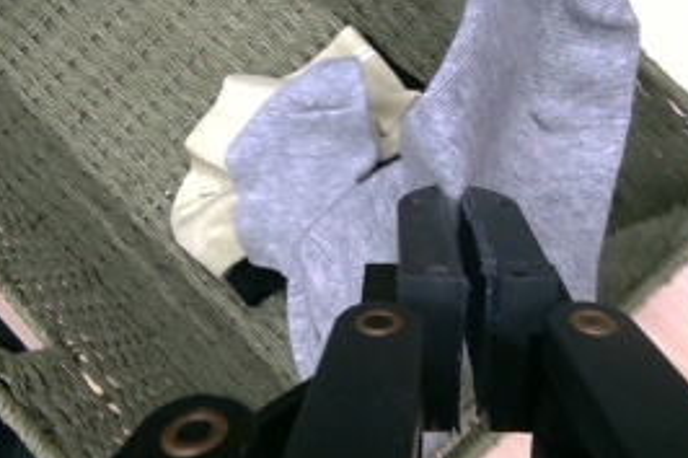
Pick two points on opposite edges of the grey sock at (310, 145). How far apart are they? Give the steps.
True size ≈ 9.5 cm
Endpoints: (241, 231), (363, 79)
Size in the image = √((363 - 241)² + (231 - 79)²) = 195 px
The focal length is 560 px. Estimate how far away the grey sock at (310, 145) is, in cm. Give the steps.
Depth = focal length · true size / size in the image = 560 · 9.5 / 195 = 27.3 cm
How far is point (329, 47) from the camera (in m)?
0.306
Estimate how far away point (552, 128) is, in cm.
16.3
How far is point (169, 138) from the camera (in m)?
0.322
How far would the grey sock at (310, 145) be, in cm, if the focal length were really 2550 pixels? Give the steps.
Depth = focal length · true size / size in the image = 2550 · 9.5 / 195 = 124.2 cm
